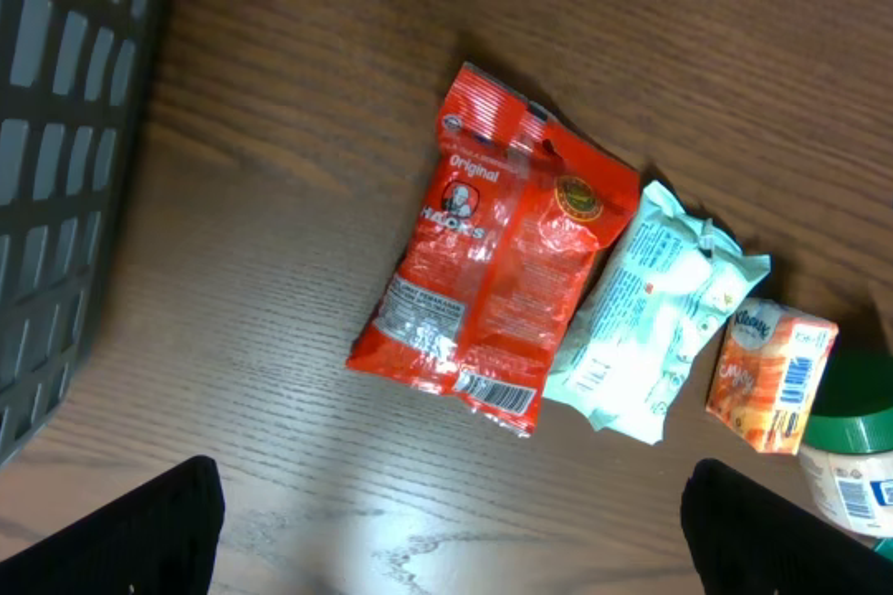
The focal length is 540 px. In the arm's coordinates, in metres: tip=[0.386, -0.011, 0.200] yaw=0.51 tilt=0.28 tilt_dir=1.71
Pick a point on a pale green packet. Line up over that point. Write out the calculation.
Pale green packet: pixel (678, 281)
Spot straight below the gripper: (409, 297)
Offset right in the picture ≈ 0.141 m
Offset up in the picture ≈ 0.007 m
Picture right, in the arm's axes = (cos(yaw), sin(yaw)) = (cos(0.51), sin(0.51)) = (0.873, 0.488)
Picture up, in the arm's axes = (-sin(yaw), cos(yaw)) = (-0.488, 0.873)
Move = offset right × picture right + offset up × picture up = 0.141 × (0.873, 0.488) + 0.007 × (-0.488, 0.873) = (0.120, 0.075) m
Goal = tip + move = (0.386, -0.011) + (0.120, 0.075) = (0.506, 0.064) m
Length of the move = √(0.120² + 0.075²) = 0.142 m
Lined up already (within 0.02 m)? 0.142 ≥ 0.02, so no
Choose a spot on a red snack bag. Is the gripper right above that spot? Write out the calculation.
Red snack bag: pixel (531, 200)
Spot straight below the gripper: (409, 297)
Offset right in the picture ≈ 0.058 m
Offset up in the picture ≈ 0.048 m
Picture right, in the arm's axes = (cos(yaw), sin(yaw)) = (cos(0.51), sin(0.51)) = (0.873, 0.488)
Picture up, in the arm's axes = (-sin(yaw), cos(yaw)) = (-0.488, 0.873)
Move = offset right × picture right + offset up × picture up = 0.058 × (0.873, 0.488) + 0.048 × (-0.488, 0.873) = (0.027, 0.070) m
Goal = tip + move = (0.386, -0.011) + (0.027, 0.070) = (0.413, 0.059) m
Length of the move = √(0.027² + 0.070²) = 0.075 m
Lined up (within 0.02 m)? 0.075 ≥ 0.02, so no
